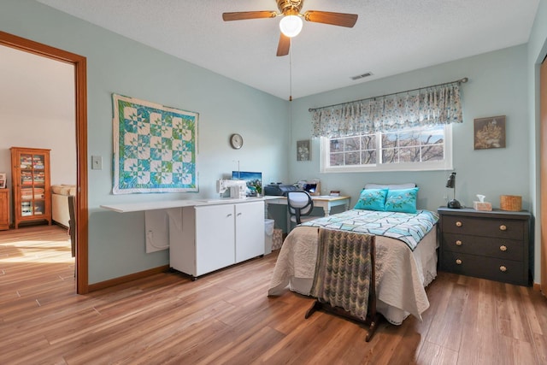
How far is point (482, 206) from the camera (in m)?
2.795
